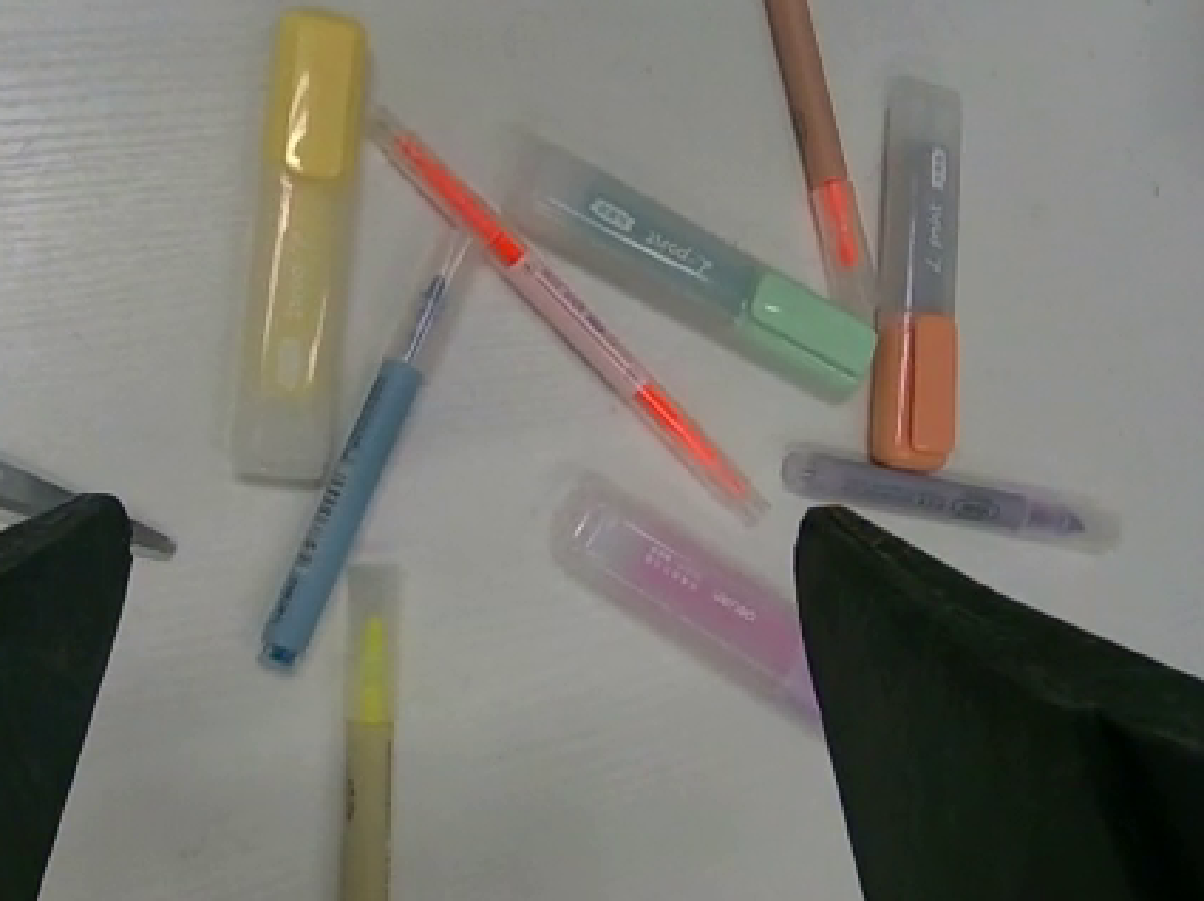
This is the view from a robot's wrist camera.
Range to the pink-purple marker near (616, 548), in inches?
11.6 in

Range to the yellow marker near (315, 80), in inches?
10.6 in

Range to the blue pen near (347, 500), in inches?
10.7 in

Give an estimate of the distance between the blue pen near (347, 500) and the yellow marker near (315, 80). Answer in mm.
103 mm

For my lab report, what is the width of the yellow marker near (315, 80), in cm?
2.2 cm

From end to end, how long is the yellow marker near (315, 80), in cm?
11.5 cm

